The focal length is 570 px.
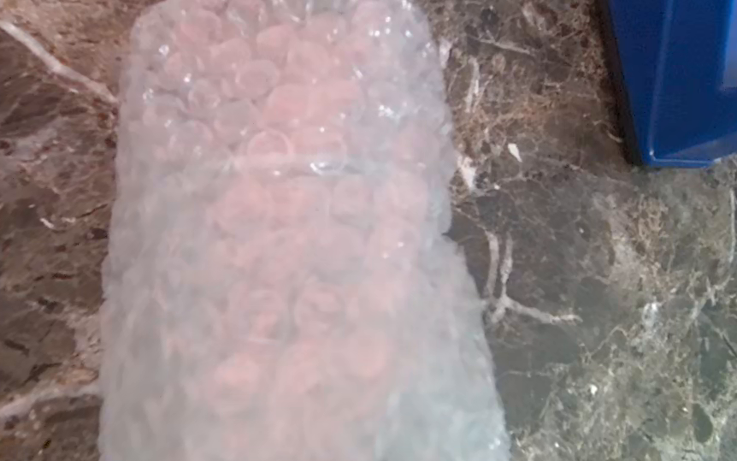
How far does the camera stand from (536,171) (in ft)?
0.825

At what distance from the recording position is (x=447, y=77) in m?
0.229

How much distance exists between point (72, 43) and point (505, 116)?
6.65 inches

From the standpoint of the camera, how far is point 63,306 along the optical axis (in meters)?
0.134

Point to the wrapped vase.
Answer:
(283,242)

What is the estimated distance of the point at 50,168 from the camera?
136 millimetres

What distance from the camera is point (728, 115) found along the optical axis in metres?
0.263

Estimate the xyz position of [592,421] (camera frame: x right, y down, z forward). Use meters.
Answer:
(0.086, 0.070, 0.247)

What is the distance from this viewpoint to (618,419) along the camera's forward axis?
257 millimetres

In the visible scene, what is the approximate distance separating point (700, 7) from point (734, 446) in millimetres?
194

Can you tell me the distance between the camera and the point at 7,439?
0.123 metres

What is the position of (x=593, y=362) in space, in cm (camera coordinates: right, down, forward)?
(9.0, 5.0, 25.3)

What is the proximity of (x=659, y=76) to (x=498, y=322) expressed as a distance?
139mm

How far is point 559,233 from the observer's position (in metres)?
0.254

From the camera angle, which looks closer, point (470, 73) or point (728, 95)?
point (470, 73)

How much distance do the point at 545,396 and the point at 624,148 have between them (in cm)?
12.6
